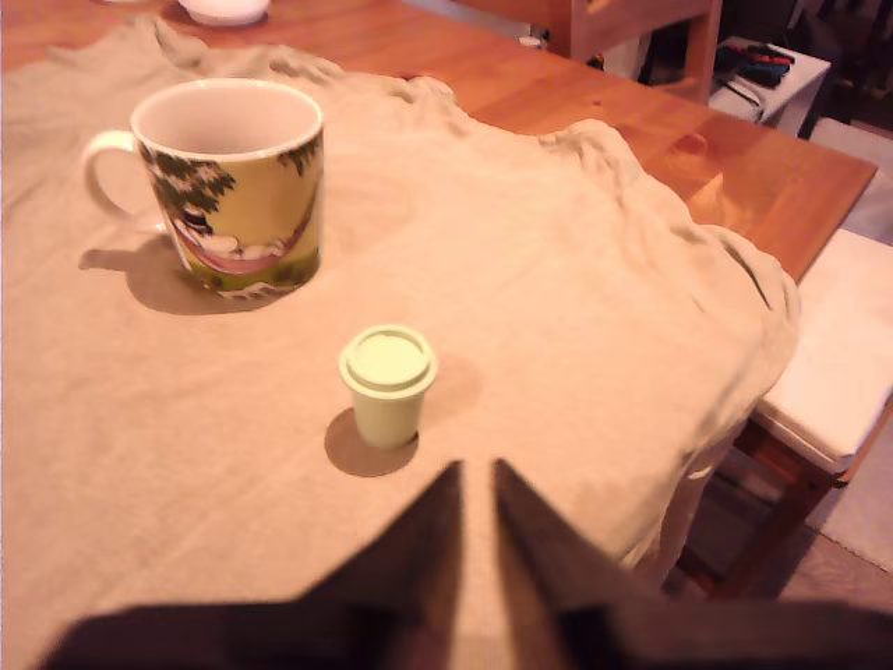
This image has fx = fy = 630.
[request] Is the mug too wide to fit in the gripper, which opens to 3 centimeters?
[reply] yep
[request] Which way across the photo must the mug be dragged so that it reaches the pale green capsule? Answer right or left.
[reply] right
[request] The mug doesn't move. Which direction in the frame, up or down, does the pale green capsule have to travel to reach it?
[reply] up
